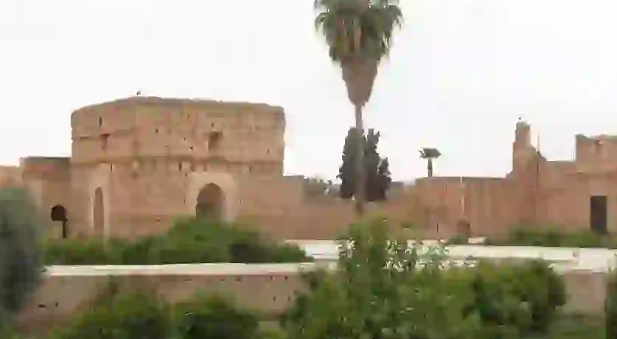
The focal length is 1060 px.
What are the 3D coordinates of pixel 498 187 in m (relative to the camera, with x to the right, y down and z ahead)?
(5.77, 0.56, 32.39)

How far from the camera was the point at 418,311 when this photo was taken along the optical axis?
758cm

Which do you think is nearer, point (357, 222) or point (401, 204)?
point (357, 222)

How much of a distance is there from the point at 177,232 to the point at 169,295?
5.77 meters

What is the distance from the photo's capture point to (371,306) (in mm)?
7605

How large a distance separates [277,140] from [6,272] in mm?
13767

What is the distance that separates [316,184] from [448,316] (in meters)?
42.8

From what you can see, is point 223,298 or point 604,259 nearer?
point 223,298

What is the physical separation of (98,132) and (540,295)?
14540 mm

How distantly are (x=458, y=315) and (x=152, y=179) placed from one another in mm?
17128

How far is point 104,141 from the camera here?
25.4m

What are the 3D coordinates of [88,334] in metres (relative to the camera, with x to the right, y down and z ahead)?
(-2.11, 1.58, 10.18)

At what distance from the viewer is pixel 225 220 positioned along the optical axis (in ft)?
80.6

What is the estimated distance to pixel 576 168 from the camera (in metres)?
30.3

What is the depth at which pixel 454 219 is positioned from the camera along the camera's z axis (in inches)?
1275

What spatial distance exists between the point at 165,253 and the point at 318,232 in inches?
432

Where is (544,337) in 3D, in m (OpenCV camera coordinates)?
(3.03, 2.16, 13.72)

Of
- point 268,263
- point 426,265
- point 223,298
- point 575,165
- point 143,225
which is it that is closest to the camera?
point 426,265

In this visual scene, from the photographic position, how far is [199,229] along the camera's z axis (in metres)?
19.5

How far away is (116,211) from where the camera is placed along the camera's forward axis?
24.6 metres

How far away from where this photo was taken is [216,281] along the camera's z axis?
14280mm

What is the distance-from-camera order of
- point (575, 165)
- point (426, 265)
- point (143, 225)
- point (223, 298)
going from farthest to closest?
point (575, 165)
point (143, 225)
point (223, 298)
point (426, 265)

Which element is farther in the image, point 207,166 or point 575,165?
point 575,165
